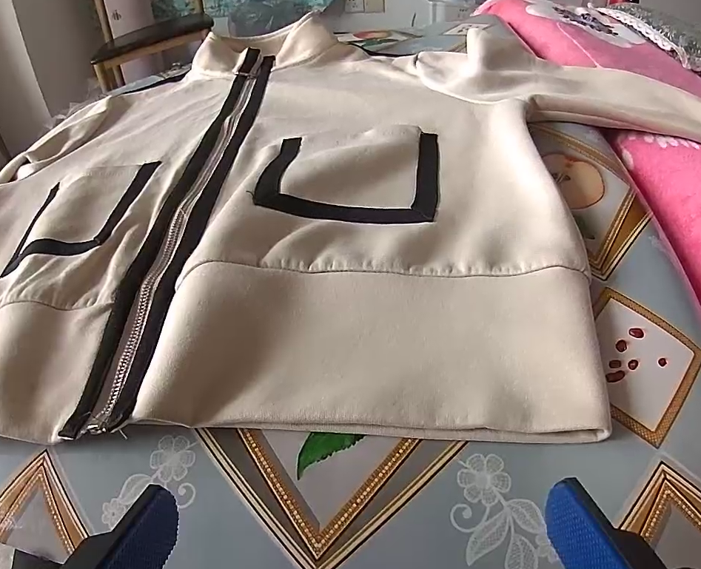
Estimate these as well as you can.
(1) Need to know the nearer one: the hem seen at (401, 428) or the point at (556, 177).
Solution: hem seen at (401, 428)
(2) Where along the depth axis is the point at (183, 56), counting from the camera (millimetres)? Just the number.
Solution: 1762
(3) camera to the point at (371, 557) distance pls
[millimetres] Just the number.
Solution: 145
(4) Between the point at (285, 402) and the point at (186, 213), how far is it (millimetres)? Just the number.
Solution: 166
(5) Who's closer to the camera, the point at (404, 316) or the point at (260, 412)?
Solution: point at (260, 412)
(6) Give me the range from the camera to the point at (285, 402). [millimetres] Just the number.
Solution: 184
